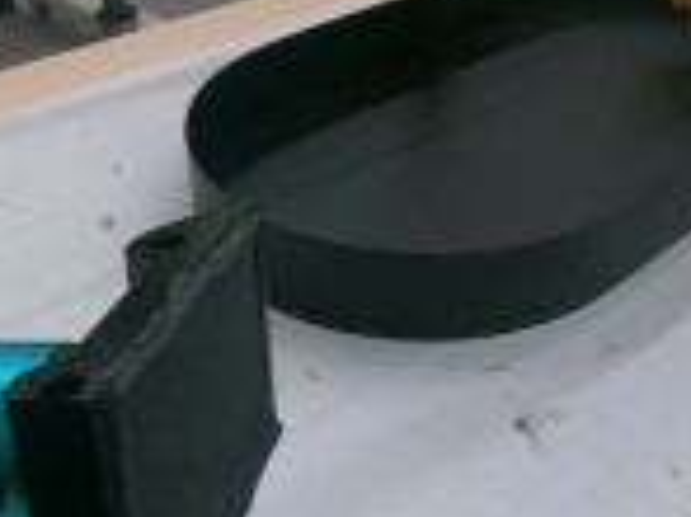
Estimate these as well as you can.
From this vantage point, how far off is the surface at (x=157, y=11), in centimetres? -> 210.4 centimetres
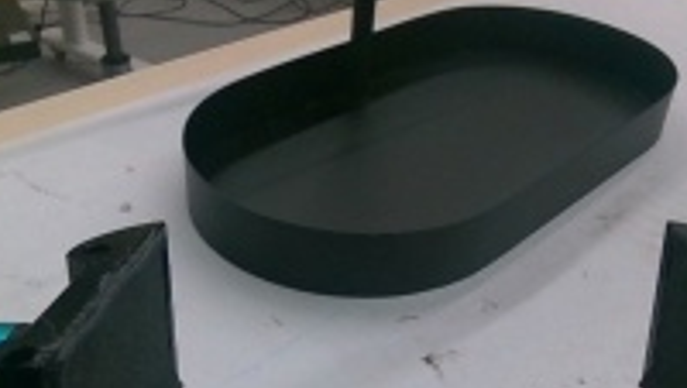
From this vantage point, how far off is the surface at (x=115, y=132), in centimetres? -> 39.0 centimetres
